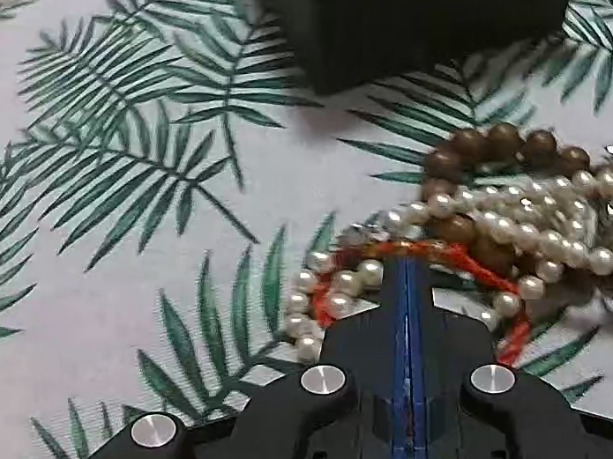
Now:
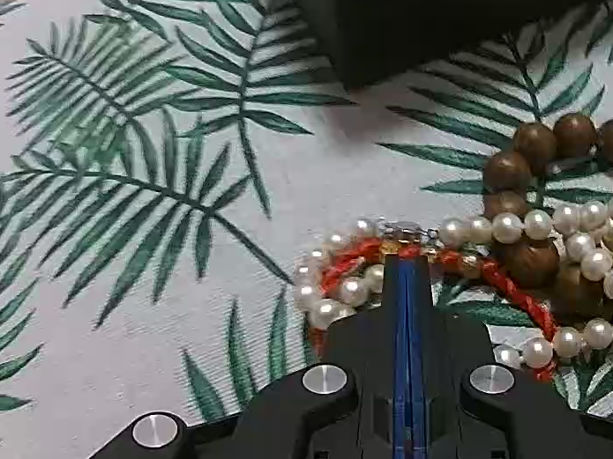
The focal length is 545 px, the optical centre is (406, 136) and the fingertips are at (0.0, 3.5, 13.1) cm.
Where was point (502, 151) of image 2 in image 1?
[439, 148]
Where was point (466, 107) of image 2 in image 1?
[415, 115]
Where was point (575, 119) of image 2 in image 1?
[503, 127]
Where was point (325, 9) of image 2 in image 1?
[305, 27]
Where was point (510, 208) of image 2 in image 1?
[441, 192]
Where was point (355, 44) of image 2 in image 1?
[327, 58]
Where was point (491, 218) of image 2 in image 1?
[427, 201]
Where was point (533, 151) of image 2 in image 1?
[465, 151]
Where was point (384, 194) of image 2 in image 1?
[341, 179]
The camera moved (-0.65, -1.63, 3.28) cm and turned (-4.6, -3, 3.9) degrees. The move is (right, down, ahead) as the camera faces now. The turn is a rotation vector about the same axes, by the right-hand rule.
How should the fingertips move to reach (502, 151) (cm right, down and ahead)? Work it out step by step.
Same point in image 1: (439, 148)
Lens distortion: small
With the camera's turn undone = (439, 148) rotated by (4.6, 3, -3.9) degrees = (467, 101)
Parallax in y = 101 - 151 = -50 px
Pixels from centre = 101 - 136 = -35 px
Depth = (focal length * move down - pixels from centre * move ahead) / parallax = (545 * (-1.63) - (-35) * 3.28) / (-50) = (-888.35 - (-114.8)) / (-50) = -773.55 / (-50) = 15.5 cm
Right of the camera = (x - centre x) * depth / focal length = (502 - 406) * 15.5 / 545 = 2.7 cm
Down from the camera = (y - centre y) * depth / focal length = (151 - 136) * 15.5 / 545 = 0.4 cm
Offset = (right, down, depth) - fingertips = (2.7, 0.4, 15.5) - (0.0, 3.5, 13.1) = (2.7, -3.1, 2.4) cm
Is that point where the fingertips would close? no
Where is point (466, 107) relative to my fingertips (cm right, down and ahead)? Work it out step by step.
Same point in image 1: (415, 115)
Lens distortion: small
With the camera's turn undone = (415, 115) rotated by (4.6, 3, -3.9) degrees = (441, 69)
Parallax in y = 69 - 107 = -38 px
Pixels from centre = 69 - 136 = -67 px
Depth = (focal length * move down - pixels from centre * move ahead) / parallax = (545 * (-1.63) - (-67) * 3.28) / (-38) = (-888.35 - (-219.76)) / (-38) = -668.59 / (-38) = 17.6 cm
Right of the camera = (x - centre x) * depth / focal length = (466 - 406) * 17.6 / 545 = 1.9 cm
Down from the camera = (y - centre y) * depth / focal length = (107 - 136) * 17.6 / 545 = -0.9 cm
Offset = (right, down, depth) - fingertips = (1.9, -0.9, 17.6) - (0.0, 3.5, 13.1) = (1.9, -4.4, 4.5) cm
Is that point where the fingertips would close? no
